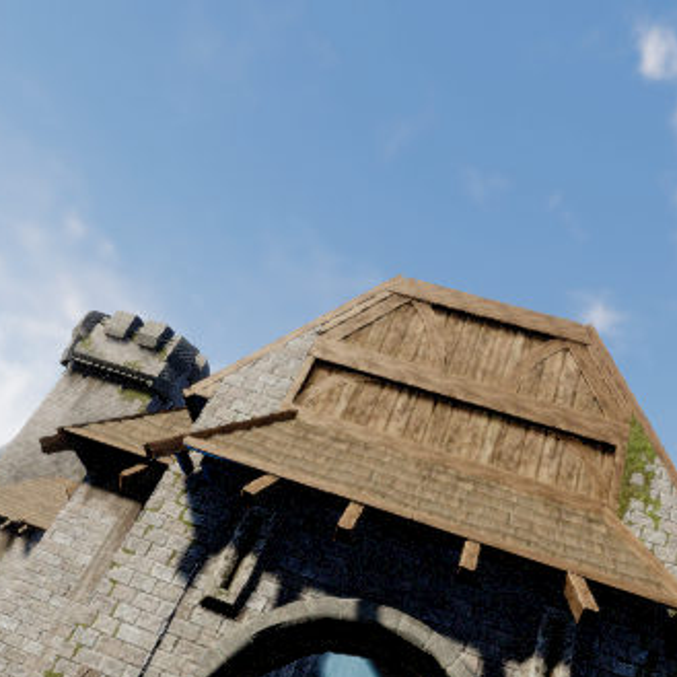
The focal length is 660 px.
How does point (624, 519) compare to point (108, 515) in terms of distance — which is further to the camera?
point (108, 515)

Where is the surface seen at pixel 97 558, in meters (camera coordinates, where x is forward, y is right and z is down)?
(10.50, -3.95, 3.68)

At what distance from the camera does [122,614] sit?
6.96m

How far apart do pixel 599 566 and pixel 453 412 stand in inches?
112

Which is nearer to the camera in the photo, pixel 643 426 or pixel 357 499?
pixel 357 499

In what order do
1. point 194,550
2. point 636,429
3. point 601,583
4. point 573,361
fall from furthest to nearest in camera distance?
1. point 573,361
2. point 636,429
3. point 194,550
4. point 601,583

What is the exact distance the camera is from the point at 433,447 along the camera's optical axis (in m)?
8.50

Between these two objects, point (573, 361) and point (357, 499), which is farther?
point (573, 361)

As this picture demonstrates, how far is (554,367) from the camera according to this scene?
9398 mm

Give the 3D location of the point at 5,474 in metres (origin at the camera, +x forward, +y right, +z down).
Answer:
(35.18, -17.93, 7.56)

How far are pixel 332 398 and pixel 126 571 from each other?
3.44 meters

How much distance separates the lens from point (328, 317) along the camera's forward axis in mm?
9875

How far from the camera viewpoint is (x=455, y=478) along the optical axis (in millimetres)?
7949

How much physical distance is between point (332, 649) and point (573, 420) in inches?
170

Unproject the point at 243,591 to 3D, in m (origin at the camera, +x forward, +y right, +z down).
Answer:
(7.08, -1.06, 2.87)

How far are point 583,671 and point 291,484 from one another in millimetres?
3782

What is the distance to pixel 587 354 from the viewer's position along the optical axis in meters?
9.49

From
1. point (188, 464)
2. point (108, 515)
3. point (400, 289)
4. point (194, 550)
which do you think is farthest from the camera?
point (108, 515)

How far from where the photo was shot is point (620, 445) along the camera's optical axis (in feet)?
27.6

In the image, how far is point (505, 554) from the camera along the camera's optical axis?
22.6 feet

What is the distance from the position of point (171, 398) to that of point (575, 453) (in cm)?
3411

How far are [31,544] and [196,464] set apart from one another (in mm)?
25666

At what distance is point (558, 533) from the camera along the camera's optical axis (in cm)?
716
